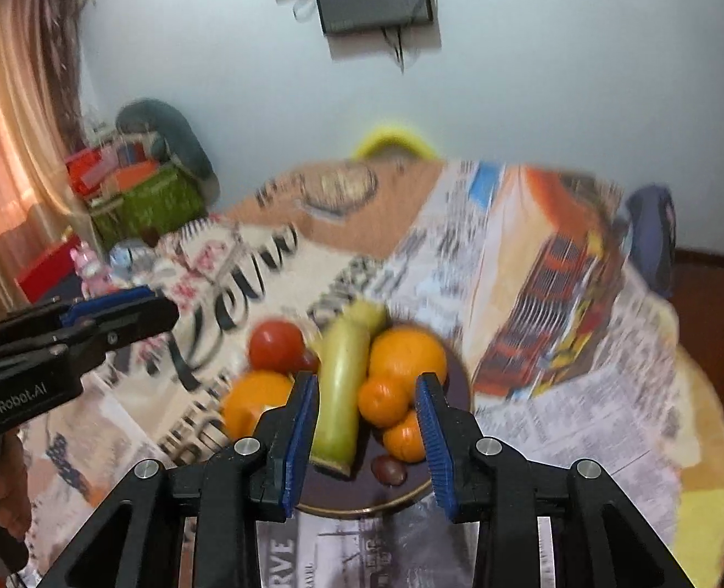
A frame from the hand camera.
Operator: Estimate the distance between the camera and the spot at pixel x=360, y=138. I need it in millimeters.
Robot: About 1260 mm.
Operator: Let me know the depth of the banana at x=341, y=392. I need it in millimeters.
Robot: 227 mm, roughly.
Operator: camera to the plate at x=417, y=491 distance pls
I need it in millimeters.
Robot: It's about 191 mm away.
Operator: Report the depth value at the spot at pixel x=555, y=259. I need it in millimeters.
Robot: I'd estimate 358 mm.
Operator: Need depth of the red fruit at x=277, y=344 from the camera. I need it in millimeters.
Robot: About 259 mm.
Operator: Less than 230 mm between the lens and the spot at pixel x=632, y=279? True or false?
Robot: false
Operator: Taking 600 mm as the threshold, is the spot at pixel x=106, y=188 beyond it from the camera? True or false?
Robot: true
